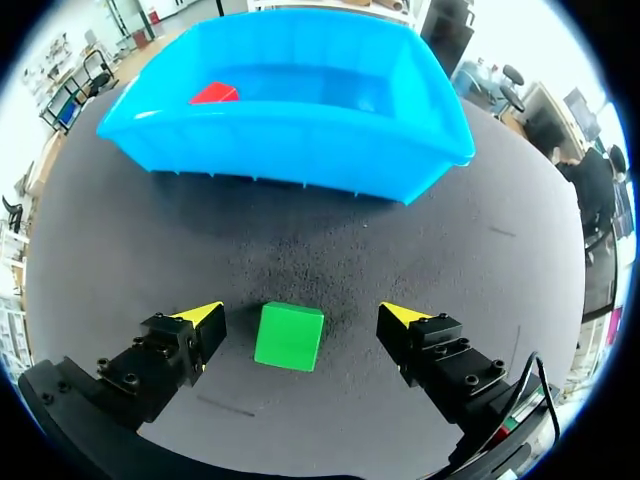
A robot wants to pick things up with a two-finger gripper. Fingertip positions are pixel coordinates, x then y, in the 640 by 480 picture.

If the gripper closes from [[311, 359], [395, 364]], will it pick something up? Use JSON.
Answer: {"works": false, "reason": "finger_hits_object"}

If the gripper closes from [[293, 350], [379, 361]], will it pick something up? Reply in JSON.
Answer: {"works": false, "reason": "finger_hits_object"}

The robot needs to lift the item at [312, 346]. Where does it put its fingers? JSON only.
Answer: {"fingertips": [[247, 321], [336, 338]]}

